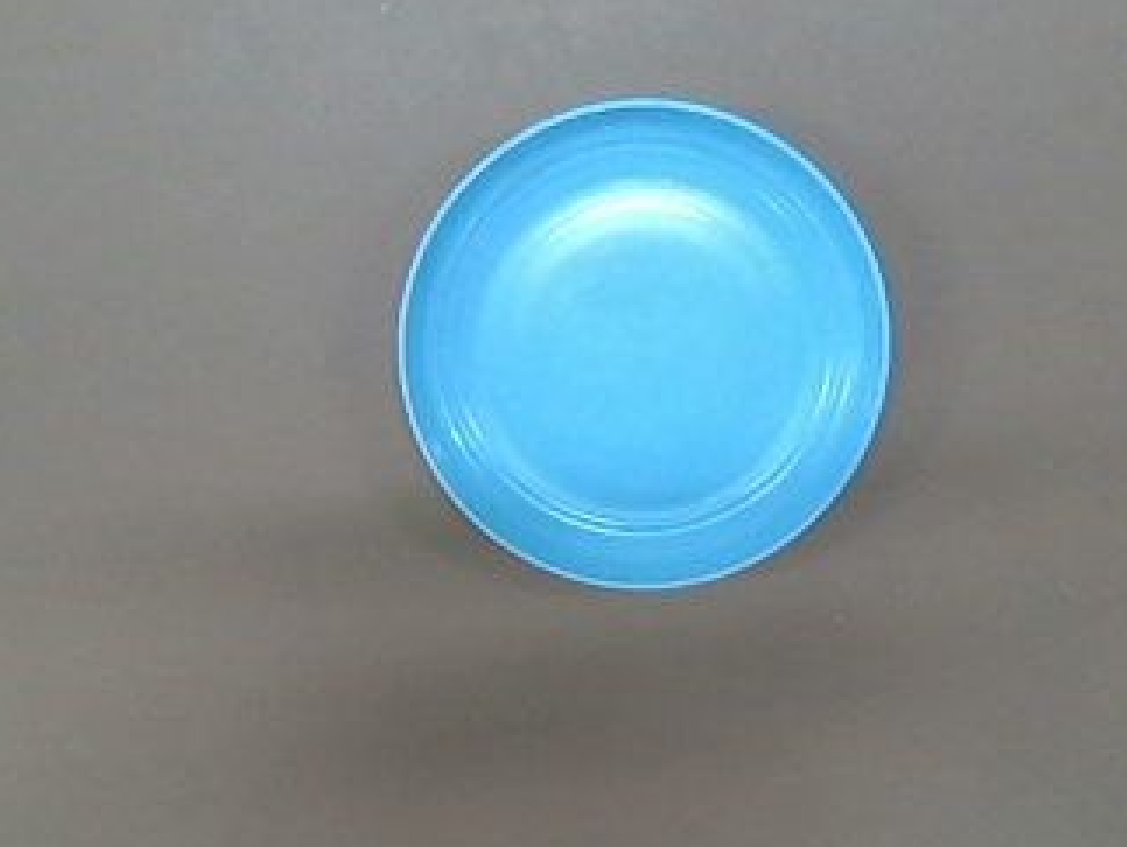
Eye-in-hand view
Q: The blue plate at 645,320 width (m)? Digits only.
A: 0.196
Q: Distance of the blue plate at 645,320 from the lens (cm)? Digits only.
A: 56.1
